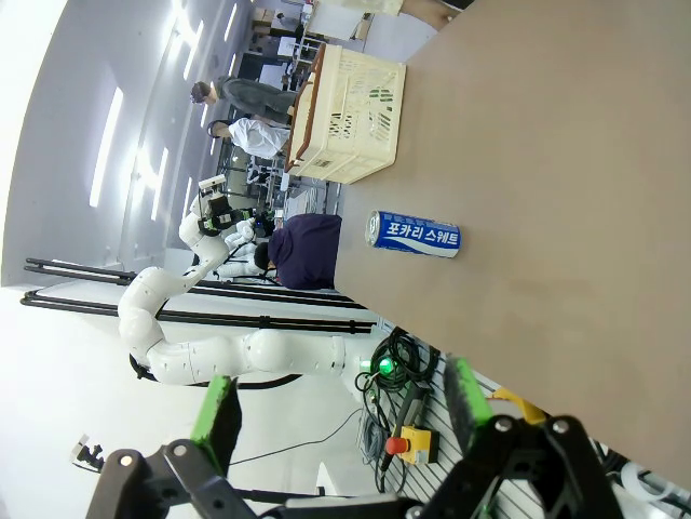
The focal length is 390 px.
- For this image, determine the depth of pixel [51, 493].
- It's 1.028m away.
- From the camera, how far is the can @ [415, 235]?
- 0.538m or so.
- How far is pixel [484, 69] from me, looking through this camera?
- That's 0.515m.
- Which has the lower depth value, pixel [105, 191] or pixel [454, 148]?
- It looks like pixel [454, 148] is nearer.
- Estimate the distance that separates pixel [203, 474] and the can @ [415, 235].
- The distance is about 0.480m.
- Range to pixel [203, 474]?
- 0.088m from the camera.
